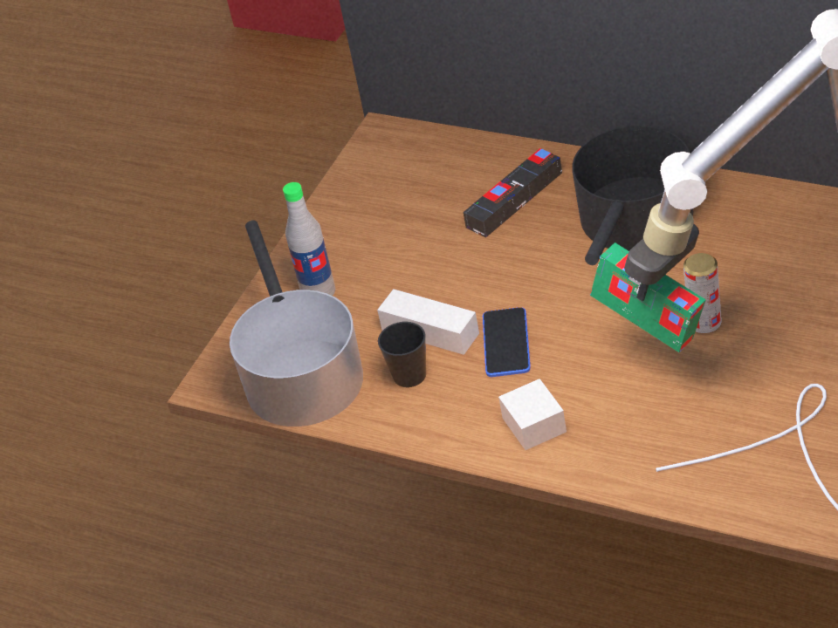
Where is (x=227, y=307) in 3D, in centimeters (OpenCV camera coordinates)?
(-45.2, -1.5, 471.9)

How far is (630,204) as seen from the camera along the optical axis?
10.818 feet

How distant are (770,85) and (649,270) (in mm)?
328

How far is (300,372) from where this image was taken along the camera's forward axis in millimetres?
3281

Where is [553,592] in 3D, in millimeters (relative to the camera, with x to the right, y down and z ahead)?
(267, 551, 3960)

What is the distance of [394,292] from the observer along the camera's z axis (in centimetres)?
331.6

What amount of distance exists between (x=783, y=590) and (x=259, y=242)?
4.243ft

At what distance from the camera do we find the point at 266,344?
10.843ft

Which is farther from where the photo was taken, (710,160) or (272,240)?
(272,240)

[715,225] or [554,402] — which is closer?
[554,402]

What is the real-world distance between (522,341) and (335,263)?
1.327 ft

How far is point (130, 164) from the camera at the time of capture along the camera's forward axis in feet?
16.986

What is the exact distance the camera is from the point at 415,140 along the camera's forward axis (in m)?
3.682

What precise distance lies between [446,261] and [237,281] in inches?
56.46

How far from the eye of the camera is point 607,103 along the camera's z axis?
3.500 metres

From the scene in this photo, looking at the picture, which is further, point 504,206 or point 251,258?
point 251,258

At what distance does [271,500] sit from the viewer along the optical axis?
425.3 centimetres
